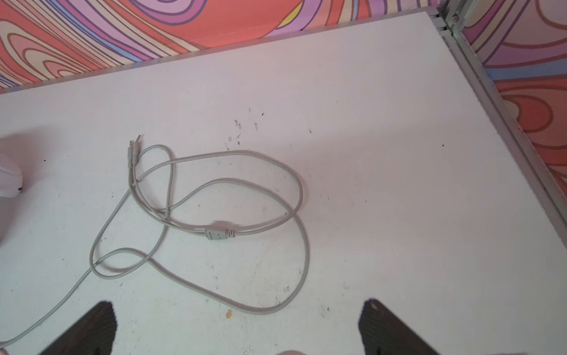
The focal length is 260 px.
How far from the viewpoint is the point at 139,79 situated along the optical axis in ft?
1.360

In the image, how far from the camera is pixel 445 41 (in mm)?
408

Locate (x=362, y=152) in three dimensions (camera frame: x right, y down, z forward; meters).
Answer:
(0.091, -0.029, 0.334)

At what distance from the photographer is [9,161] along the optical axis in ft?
1.028

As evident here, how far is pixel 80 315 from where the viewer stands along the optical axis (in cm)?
26.1

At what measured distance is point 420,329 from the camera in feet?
0.844

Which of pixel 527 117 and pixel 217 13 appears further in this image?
pixel 217 13

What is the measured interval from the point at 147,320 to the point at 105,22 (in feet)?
1.483

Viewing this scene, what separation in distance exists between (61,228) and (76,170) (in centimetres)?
8.6

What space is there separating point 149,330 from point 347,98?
0.357 metres

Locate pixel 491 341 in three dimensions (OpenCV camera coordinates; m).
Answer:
(0.168, 0.127, 0.254)

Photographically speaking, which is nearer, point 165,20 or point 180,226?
point 180,226

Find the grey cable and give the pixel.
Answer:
(218, 234)

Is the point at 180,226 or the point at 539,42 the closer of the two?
the point at 180,226

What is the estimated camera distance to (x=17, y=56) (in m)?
0.411

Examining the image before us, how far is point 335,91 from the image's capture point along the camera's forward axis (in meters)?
0.377

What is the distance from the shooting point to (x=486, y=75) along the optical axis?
431 mm

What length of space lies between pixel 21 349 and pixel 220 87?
397 mm
